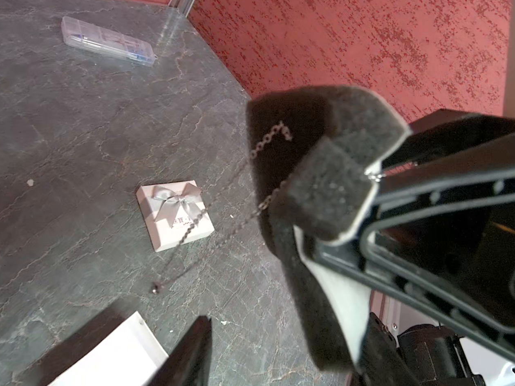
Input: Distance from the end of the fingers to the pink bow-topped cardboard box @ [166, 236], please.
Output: 25.8 centimetres
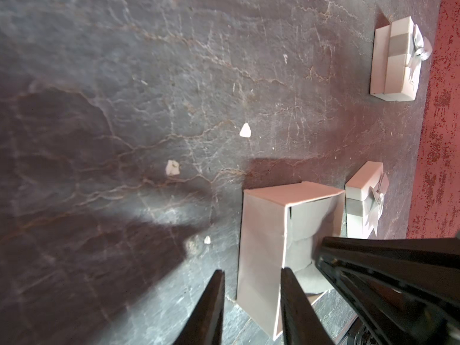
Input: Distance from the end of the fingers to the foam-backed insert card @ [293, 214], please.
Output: 4.2 centimetres
